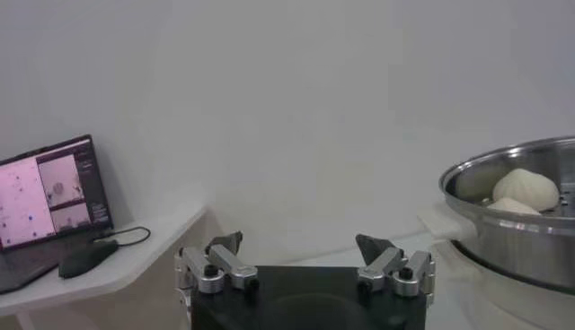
the point at (23,310) distance from viewpoint: 46.6 centimetres
sensor-to-baozi at (526,186) distance: 41.4 centimetres
the steamer at (517,242) → the laptop at (49,193) length: 98.5 centimetres
sensor-to-steamer at (517,242) distance: 28.5 centimetres
the laptop at (49,193) depth: 77.4 centimetres
